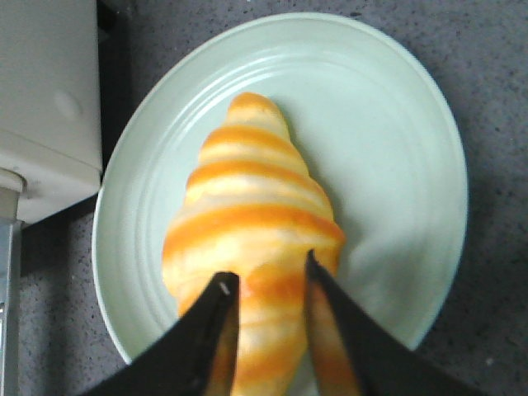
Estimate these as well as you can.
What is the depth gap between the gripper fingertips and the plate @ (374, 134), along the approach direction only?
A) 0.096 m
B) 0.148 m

A

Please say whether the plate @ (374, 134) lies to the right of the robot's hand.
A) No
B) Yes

B

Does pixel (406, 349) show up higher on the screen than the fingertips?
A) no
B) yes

A

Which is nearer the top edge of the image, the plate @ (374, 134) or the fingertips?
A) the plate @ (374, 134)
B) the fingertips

A

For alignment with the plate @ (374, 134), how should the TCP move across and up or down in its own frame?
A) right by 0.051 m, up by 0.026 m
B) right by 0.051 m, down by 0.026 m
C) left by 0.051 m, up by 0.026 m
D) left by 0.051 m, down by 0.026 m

A

